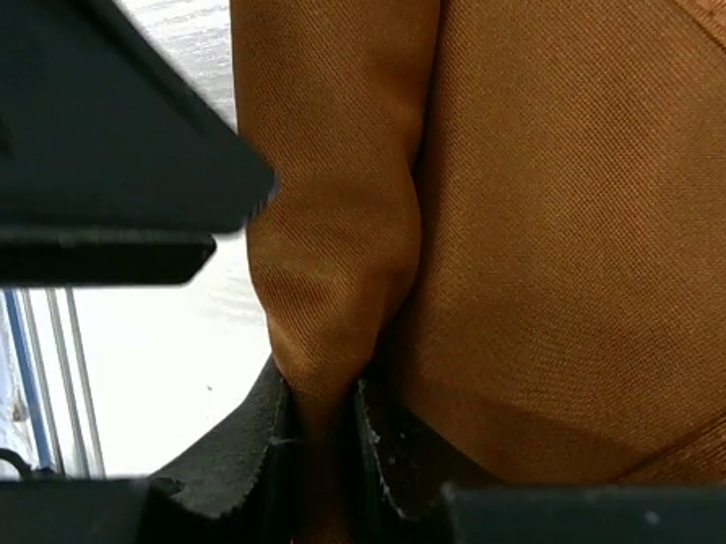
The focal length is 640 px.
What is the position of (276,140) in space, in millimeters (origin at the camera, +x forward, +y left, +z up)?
(114, 16, 24)

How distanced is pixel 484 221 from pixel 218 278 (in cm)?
9.3

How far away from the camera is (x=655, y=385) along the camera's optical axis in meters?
0.103

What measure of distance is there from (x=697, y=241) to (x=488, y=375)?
0.044m

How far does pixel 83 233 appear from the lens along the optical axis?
0.082 m

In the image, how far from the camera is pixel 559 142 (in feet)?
0.351

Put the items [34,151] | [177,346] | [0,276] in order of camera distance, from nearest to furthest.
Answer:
[34,151]
[0,276]
[177,346]

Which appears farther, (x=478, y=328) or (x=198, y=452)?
(x=478, y=328)

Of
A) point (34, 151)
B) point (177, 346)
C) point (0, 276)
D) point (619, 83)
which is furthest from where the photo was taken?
point (177, 346)

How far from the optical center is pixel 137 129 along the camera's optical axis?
0.276ft

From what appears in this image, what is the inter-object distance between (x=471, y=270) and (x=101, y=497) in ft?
0.310

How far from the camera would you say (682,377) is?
0.329ft

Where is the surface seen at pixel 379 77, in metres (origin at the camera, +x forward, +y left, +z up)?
(0.112, -0.003, 0.034)

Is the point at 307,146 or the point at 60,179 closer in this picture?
the point at 60,179

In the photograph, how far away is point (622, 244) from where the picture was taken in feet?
0.335

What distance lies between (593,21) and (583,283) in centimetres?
4.1

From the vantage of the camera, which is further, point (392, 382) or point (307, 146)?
point (392, 382)

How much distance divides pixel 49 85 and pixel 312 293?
55 mm

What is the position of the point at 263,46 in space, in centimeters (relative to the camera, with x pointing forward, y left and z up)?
(11.2, 1.8, 4.0)

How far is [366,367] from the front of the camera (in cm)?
12.9

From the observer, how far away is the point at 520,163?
11.2 centimetres

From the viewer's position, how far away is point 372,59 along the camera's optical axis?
11.1 centimetres
